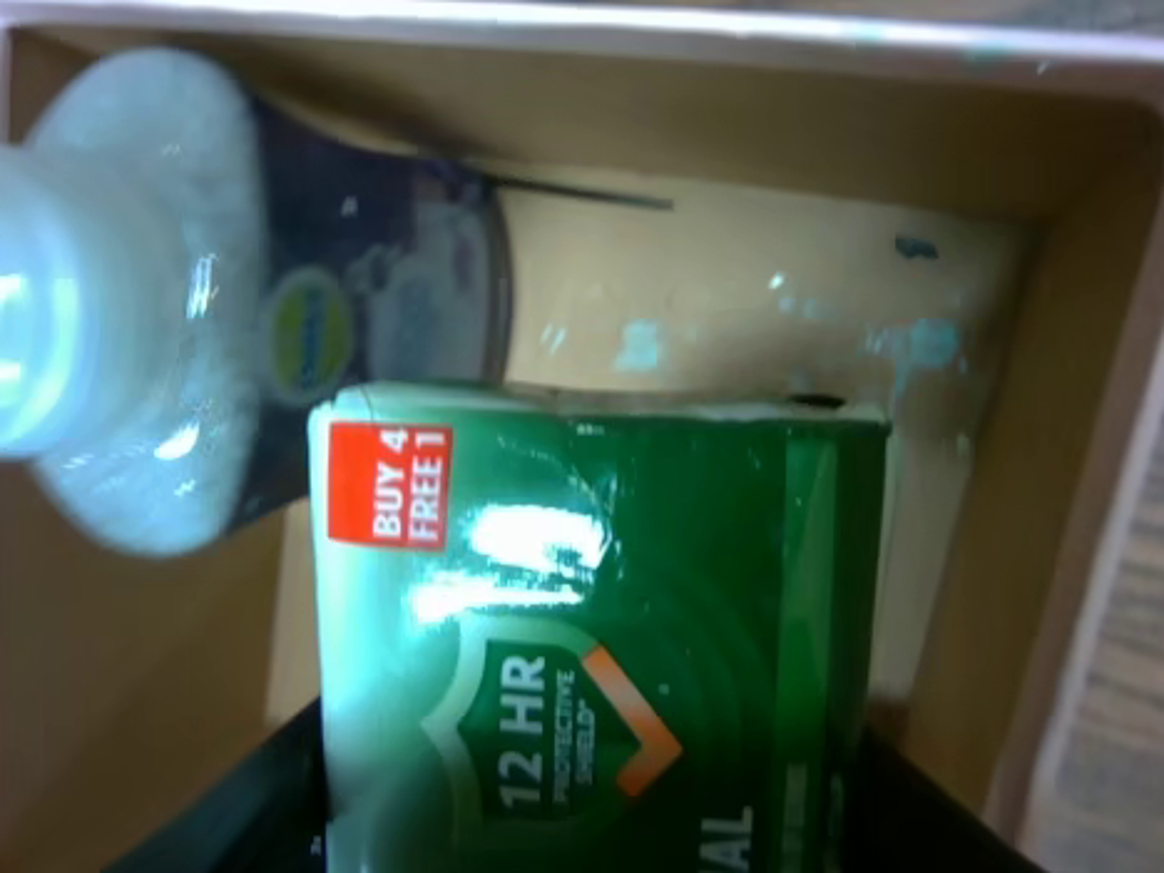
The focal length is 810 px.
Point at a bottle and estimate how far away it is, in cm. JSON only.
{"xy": [105, 294], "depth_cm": 10.2}
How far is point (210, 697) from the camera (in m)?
0.232
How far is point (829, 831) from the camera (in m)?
0.075
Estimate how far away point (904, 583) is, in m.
0.187
